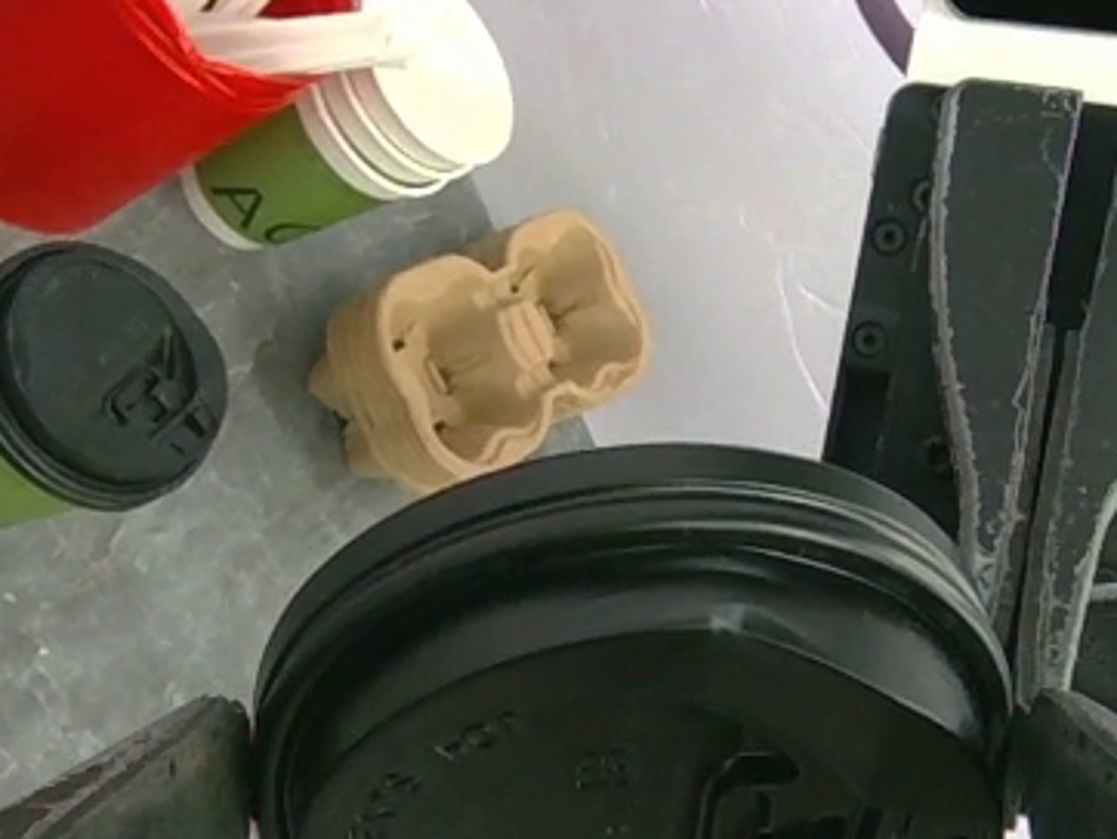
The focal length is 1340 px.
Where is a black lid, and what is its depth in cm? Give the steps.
Location: (634, 698)
Edge pixels: (263, 751), (992, 751)
Span in the image = 992 - 263 = 729 px
Actual span ≈ 7.4 cm
Depth = focal length × actual span / span in the image = 1340 × 7.4 / 729 = 13.6 cm
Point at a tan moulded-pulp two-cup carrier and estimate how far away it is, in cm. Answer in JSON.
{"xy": [489, 343], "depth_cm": 67.2}
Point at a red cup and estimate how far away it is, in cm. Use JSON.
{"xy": [60, 97], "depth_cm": 48.3}
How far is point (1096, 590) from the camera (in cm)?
21.8
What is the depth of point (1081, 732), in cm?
12.9
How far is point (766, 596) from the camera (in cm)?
12.6
